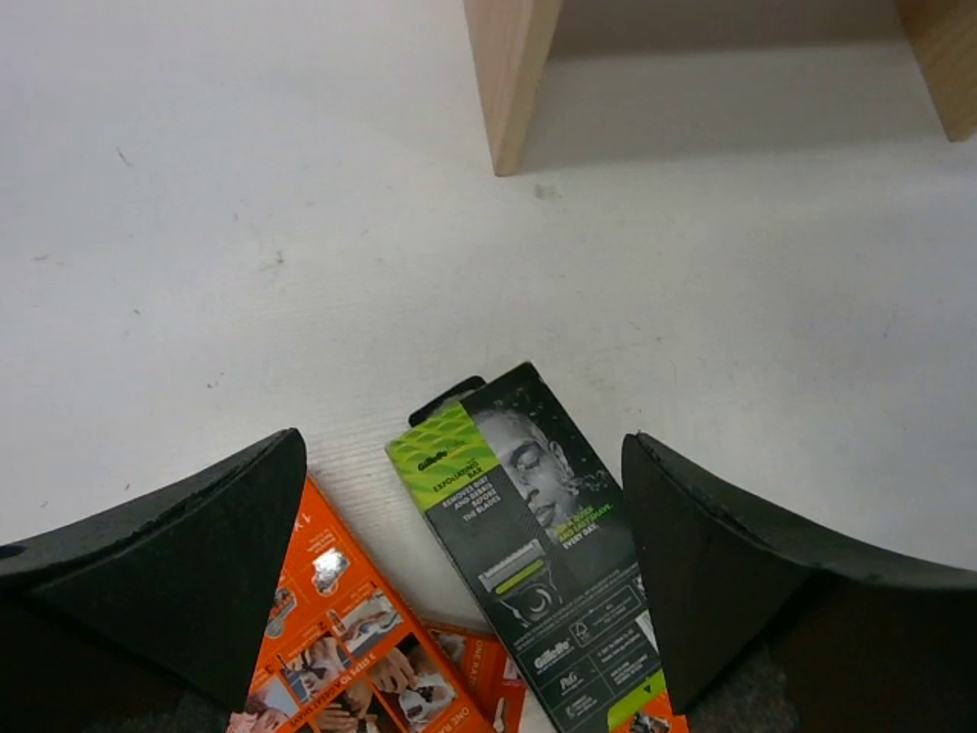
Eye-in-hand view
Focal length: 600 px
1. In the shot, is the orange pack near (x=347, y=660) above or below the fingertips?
Below
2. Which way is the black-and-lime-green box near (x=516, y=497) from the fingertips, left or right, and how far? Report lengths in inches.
0.8 in to the right
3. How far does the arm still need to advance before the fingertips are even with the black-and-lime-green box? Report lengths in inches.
2.8 in
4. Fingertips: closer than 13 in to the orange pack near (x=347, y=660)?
Yes
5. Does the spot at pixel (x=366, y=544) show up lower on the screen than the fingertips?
Yes
